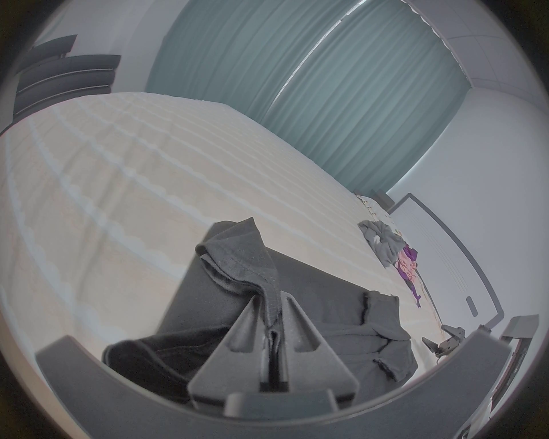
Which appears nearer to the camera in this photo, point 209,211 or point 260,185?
point 209,211

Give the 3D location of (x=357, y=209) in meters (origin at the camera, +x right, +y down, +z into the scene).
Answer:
(0.549, -0.071, 0.897)

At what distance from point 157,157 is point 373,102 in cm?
180.9

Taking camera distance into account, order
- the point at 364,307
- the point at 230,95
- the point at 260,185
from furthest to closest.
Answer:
the point at 230,95 > the point at 260,185 > the point at 364,307

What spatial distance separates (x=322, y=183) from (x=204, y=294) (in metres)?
0.783

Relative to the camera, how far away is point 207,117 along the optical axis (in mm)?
479

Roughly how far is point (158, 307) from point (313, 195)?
49.7cm

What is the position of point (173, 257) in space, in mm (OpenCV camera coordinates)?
(-98, 37, 127)

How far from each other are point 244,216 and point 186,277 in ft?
0.426

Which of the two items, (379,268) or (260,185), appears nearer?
(260,185)

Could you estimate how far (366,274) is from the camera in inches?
13.50

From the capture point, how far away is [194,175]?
8.77 inches

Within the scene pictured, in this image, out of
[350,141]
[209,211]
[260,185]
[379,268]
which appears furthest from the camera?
[350,141]

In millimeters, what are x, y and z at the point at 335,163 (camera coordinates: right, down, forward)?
(682, -620, 1497)

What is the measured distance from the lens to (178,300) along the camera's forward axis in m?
0.101

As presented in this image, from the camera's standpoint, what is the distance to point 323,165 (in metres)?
1.528

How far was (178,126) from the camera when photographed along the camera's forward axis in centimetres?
30.3

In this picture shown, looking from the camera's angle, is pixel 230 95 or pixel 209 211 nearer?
pixel 209 211

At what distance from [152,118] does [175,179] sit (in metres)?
0.258

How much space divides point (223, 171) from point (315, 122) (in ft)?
4.615

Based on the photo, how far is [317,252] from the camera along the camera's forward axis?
0.279 meters

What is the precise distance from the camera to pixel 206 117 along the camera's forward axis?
47.6cm

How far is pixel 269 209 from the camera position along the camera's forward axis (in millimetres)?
284
